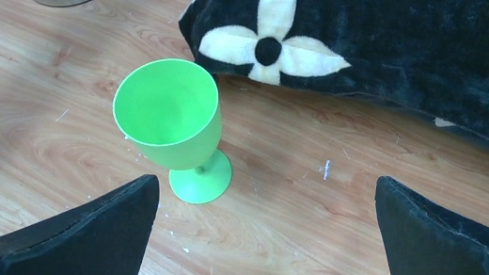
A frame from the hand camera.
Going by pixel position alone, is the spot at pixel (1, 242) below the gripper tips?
Yes.
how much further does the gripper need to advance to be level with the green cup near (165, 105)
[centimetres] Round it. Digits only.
16
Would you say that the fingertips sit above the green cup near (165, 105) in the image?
No.
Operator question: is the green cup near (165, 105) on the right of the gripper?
No.
